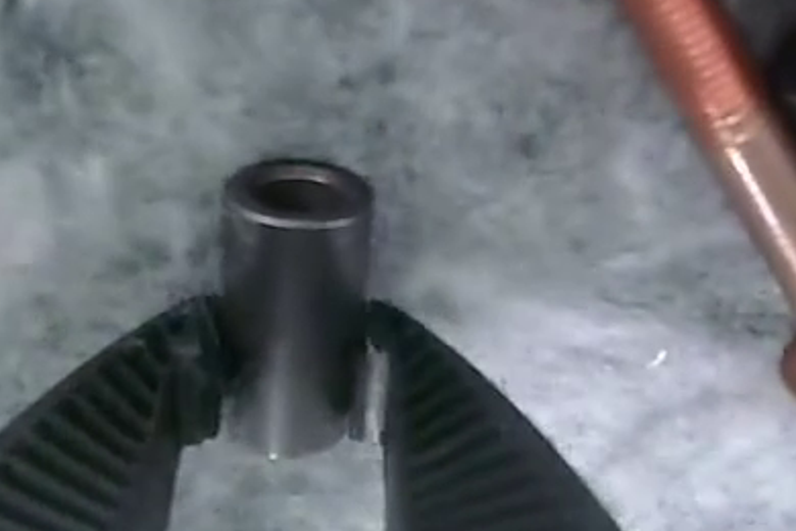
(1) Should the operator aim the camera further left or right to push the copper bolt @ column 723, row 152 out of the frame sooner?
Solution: Left
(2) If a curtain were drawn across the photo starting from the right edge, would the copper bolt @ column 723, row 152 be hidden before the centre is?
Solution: Yes
